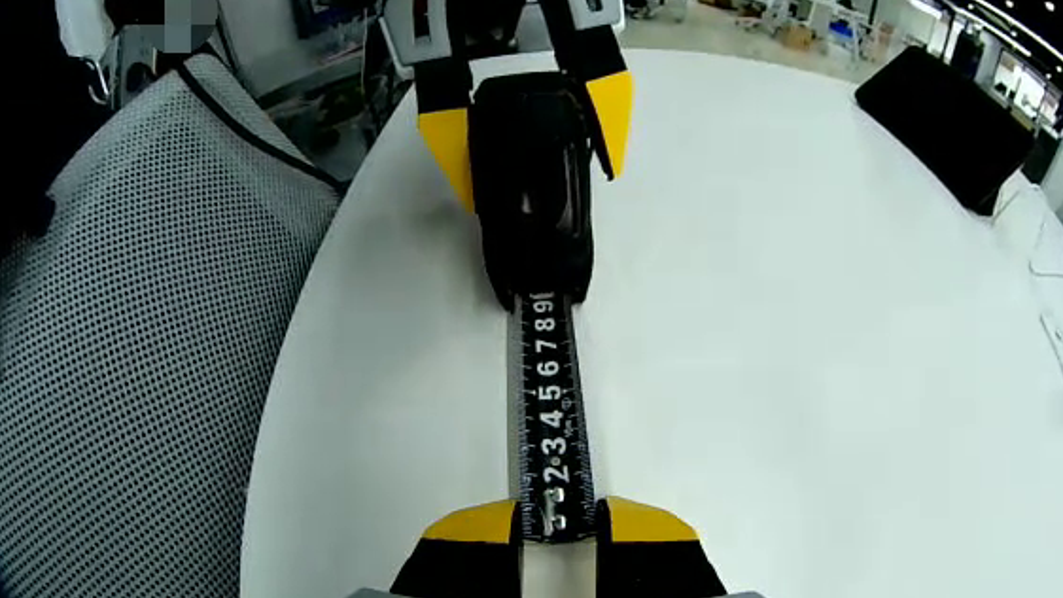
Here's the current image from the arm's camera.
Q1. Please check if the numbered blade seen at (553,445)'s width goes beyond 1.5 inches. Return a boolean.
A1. false

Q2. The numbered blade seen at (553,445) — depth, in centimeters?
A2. 12.9

